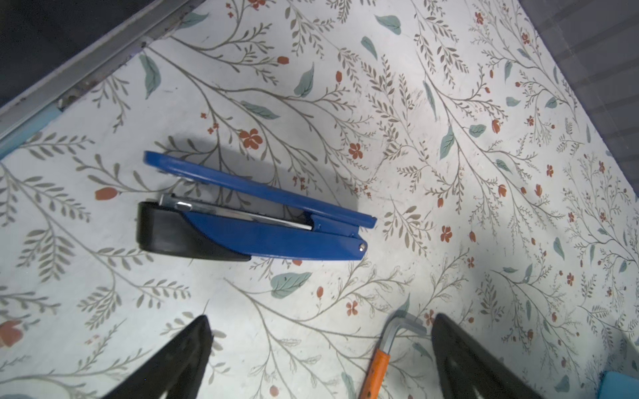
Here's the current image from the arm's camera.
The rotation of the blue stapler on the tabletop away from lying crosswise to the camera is 13°.
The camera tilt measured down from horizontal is 69°.
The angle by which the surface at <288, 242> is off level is 6°.
